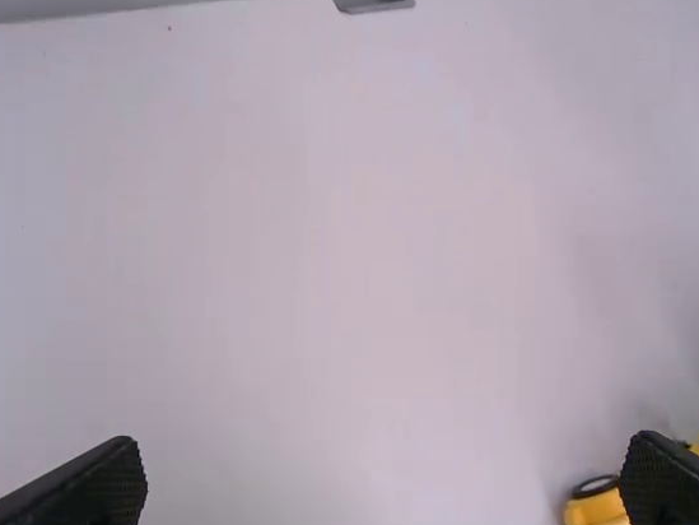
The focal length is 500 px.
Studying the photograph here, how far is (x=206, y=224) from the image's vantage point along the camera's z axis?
0.291 meters

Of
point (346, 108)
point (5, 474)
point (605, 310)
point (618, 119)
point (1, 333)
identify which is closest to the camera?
point (5, 474)

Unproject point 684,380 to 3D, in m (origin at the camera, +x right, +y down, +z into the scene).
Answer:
(0.211, 0.074, 0.295)

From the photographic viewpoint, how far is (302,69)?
13.99 inches

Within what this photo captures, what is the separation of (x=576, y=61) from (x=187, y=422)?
1.315 ft

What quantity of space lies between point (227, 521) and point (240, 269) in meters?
0.128

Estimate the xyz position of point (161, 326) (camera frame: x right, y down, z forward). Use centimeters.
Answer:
(-9.7, 3.3, 26.1)

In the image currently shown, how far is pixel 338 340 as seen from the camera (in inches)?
10.72

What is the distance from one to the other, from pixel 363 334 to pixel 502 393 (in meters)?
0.085

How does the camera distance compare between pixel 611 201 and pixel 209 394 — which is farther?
pixel 611 201

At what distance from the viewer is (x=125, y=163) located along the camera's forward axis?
300mm

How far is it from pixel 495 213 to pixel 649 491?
0.853 feet

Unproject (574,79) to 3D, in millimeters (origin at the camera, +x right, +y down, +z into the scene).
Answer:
(185, -150, 400)

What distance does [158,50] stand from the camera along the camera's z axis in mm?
342

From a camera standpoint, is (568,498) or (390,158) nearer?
(568,498)

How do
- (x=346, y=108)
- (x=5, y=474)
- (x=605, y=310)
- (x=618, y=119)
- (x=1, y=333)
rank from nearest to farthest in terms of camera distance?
(x=5, y=474), (x=1, y=333), (x=605, y=310), (x=346, y=108), (x=618, y=119)

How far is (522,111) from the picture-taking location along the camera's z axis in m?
0.373

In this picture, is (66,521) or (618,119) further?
(618,119)

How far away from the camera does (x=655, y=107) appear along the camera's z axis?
402 millimetres

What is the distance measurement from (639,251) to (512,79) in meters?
0.164

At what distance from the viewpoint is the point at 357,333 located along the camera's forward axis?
0.906ft

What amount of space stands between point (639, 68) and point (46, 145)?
45.6cm

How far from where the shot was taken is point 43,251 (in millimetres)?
269
